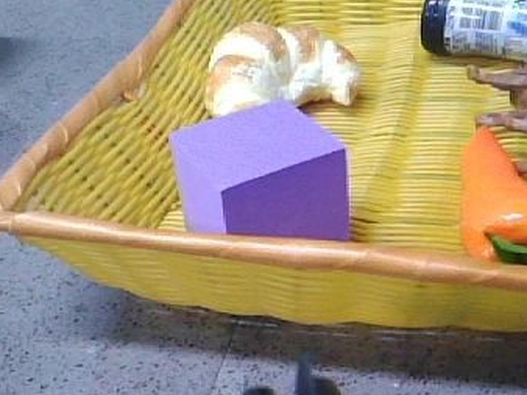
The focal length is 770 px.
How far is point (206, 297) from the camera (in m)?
0.322
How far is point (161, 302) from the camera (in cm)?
34.2
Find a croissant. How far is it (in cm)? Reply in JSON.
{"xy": [262, 63], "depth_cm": 45.3}
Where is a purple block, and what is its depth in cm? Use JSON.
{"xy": [262, 172], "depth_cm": 31.4}
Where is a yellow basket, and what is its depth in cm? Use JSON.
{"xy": [89, 195], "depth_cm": 36.6}
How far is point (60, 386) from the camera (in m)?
0.332
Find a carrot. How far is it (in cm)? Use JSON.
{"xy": [502, 205], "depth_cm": 32.1}
